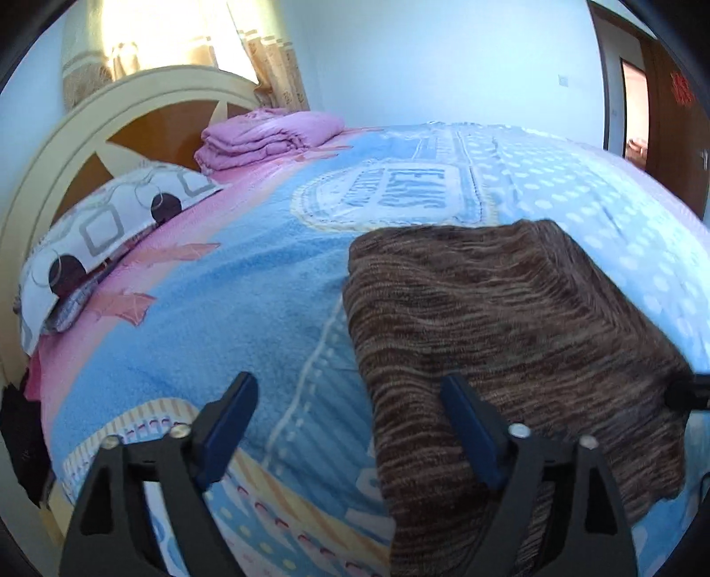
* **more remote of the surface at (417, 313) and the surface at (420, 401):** the surface at (417, 313)
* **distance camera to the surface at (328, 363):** 0.17 metres
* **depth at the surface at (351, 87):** 1.73 metres
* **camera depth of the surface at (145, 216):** 0.43 metres
